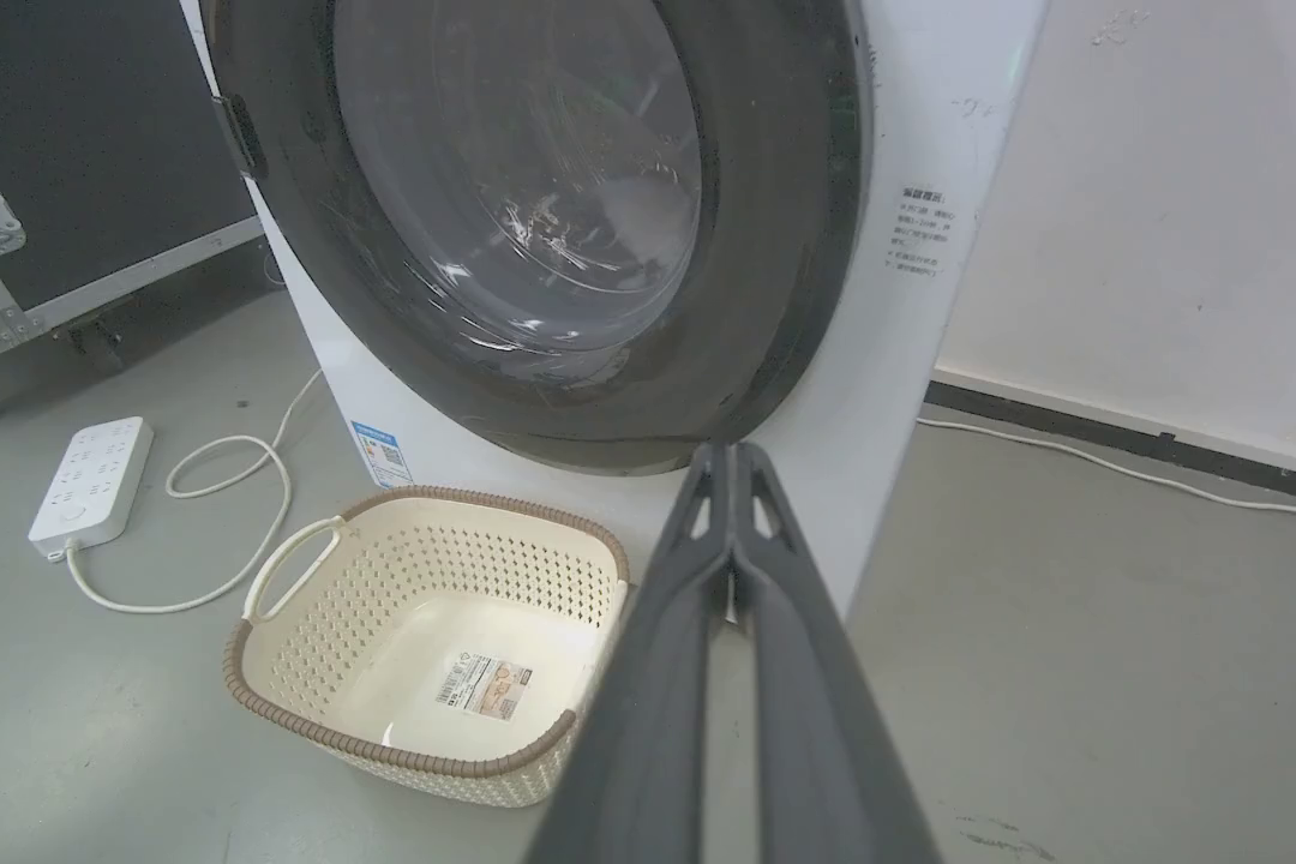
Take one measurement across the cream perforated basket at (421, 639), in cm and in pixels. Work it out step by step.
True size ≈ 25.5 cm
Edges: (370, 771), (479, 493)
Apparent size = √((479 − 370)² + (771 − 493)²) = 299 px
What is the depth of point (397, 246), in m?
0.486
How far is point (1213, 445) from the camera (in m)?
0.841
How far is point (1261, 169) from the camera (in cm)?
64.9
